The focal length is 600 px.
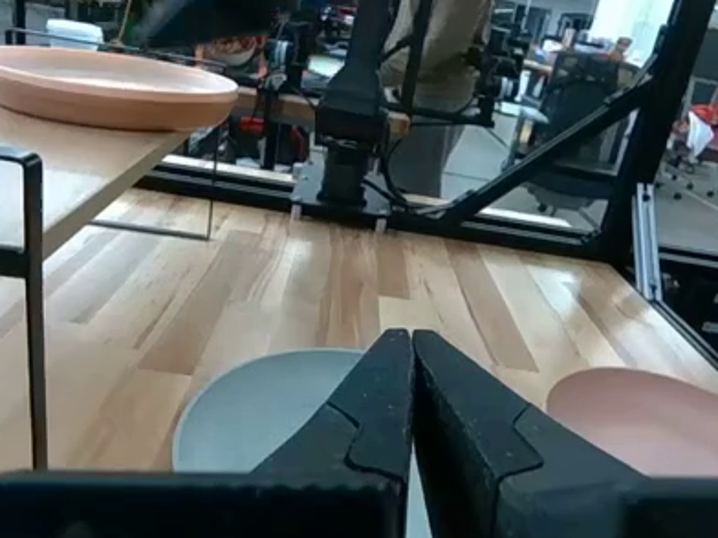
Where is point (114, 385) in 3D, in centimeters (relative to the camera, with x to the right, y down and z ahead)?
(-16.2, 7.7, 39.5)

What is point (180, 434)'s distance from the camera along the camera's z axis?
32.9 centimetres

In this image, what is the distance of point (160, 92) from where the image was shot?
41.1 cm

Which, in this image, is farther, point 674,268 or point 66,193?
point 674,268

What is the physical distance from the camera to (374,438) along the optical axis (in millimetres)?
65

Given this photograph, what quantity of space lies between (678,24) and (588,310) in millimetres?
390

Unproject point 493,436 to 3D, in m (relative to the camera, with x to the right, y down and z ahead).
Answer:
(0.015, 0.019, 0.066)

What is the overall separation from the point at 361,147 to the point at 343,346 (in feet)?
1.057

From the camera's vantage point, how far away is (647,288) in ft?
2.340

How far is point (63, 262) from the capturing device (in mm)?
543

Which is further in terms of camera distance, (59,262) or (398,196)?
(398,196)

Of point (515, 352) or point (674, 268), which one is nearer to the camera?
point (515, 352)

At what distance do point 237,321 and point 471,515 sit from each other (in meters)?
0.447

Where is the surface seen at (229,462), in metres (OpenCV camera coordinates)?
(-0.073, 0.109, 0.337)

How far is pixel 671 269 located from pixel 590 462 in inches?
33.33

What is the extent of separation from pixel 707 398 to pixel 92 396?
0.444 meters

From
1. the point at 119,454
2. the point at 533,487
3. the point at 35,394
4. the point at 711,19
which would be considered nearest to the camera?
the point at 533,487

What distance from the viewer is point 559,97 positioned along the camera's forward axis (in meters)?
3.356

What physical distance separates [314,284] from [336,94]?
252 mm

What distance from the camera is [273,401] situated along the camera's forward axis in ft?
1.281

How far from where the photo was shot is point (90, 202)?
28.6cm

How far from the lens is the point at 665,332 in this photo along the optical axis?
61.5 centimetres

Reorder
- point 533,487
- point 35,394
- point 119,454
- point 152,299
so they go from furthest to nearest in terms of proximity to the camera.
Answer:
point 152,299, point 119,454, point 35,394, point 533,487
